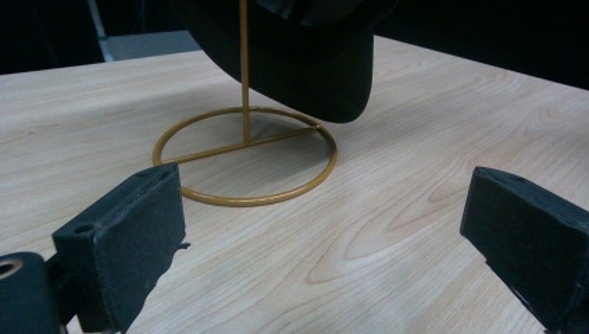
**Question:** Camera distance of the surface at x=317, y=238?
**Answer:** 18.7 cm.

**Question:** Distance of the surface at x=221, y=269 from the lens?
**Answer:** 16.6 cm.

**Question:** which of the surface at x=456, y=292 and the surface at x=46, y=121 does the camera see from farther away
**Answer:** The surface at x=46, y=121.

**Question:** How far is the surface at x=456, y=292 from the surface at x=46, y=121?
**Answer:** 37.8 cm.

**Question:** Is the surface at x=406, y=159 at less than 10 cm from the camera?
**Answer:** Nope.

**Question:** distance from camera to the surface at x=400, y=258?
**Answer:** 17.7 cm.

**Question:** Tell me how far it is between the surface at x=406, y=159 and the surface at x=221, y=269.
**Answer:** 18.4 cm.

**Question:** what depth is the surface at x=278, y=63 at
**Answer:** 22.0 cm.

